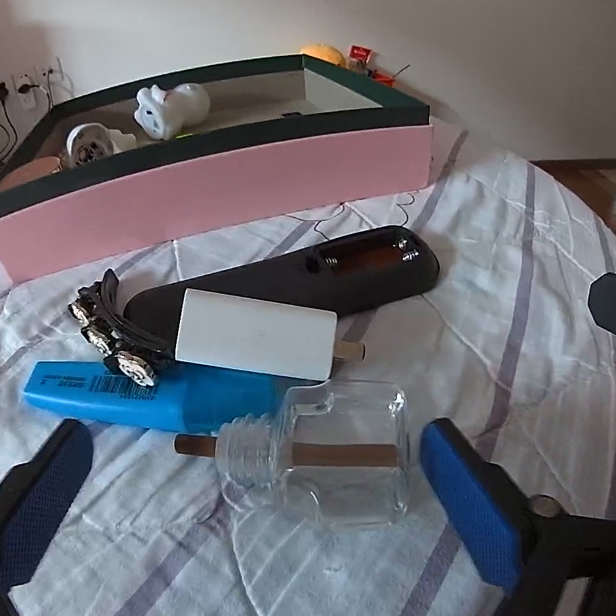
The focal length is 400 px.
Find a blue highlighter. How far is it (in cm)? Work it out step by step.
Pixel: (192, 399)
Endpoints: (156, 429), (165, 369)
Size in pixels = √((165 − 156)² + (429 − 369)²) = 61 px
Physical size ≈ 2.1 cm
Depth = focal length × physical size ÷ size in pixels = 400 × 2.1 ÷ 61 = 13.8 cm
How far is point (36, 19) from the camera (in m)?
0.877
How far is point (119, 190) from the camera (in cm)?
20.1
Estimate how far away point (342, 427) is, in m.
0.129
